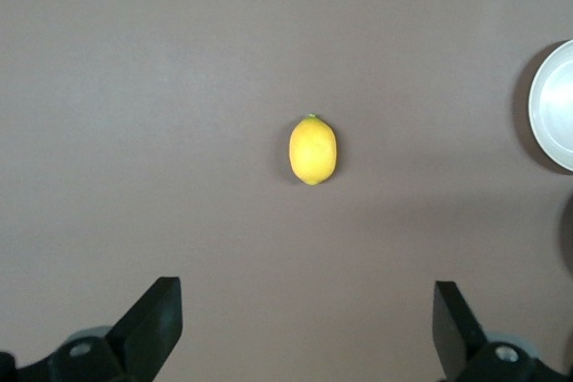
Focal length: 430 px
### Moving forward 60 cm along where it's aimed, does the hand stay short of the lemon?
A: Yes
B: No
B: No

### From what the wrist cam shows, up or down to be dead-on the lemon?
A: up
B: down
A: up

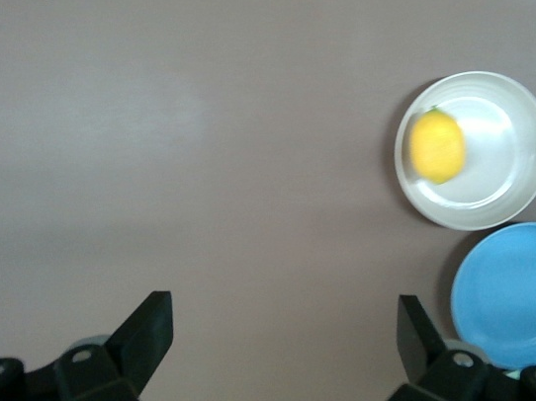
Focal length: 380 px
### Moving forward 60 cm along where it's aimed, does the hand stay short of the lemon?
A: Yes
B: No
B: No

### From what the wrist cam shows, up or down to be dead-on the lemon?
A: down
B: up
B: up

